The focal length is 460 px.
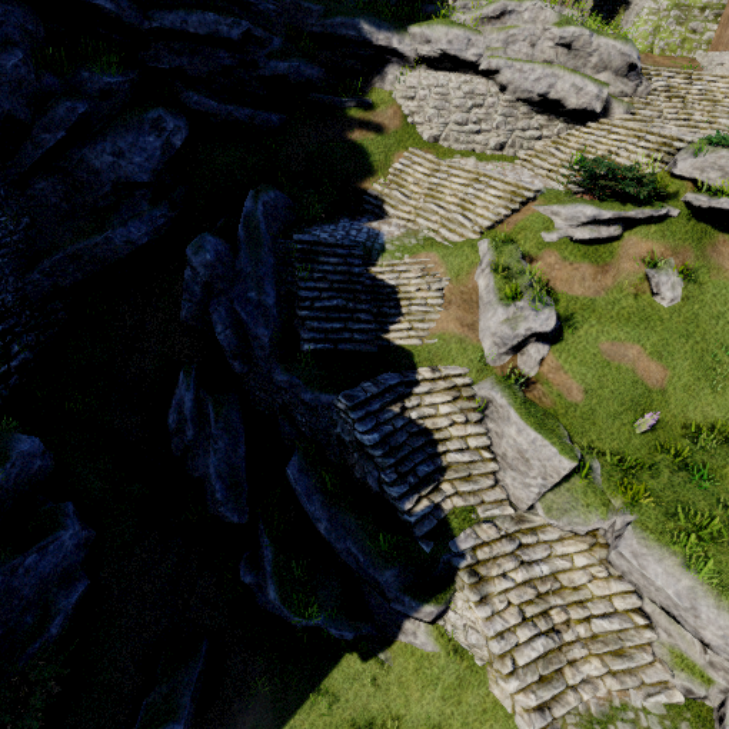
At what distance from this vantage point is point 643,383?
13.3 metres

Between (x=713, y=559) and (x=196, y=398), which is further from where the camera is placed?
(x=196, y=398)

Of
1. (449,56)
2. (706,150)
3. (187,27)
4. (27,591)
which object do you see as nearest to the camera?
(27,591)

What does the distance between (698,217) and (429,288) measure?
8.31 metres

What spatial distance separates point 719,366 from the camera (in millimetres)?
13417

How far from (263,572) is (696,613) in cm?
942

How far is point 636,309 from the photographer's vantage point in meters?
13.9

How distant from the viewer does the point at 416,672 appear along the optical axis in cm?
1101

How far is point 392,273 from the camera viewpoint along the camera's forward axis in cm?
1438

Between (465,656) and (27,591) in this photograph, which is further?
(465,656)

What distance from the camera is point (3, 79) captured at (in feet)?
33.0

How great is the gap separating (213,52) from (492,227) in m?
10.5

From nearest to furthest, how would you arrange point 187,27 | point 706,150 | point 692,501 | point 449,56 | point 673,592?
point 673,592, point 692,501, point 187,27, point 706,150, point 449,56

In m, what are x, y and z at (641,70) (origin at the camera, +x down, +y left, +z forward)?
(-11.55, -10.77, 18.13)

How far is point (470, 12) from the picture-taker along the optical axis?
56.4 ft

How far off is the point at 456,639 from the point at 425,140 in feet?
56.4

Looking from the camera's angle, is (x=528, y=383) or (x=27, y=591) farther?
(x=528, y=383)

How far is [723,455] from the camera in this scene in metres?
12.5

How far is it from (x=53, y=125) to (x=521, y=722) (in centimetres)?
1774

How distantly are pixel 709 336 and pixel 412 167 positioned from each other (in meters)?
11.1

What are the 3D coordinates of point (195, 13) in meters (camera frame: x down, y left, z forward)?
(-10.39, 5.00, 12.55)

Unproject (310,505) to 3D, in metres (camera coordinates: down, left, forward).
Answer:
(3.50, 1.38, 11.67)

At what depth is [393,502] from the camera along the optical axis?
35.9 ft
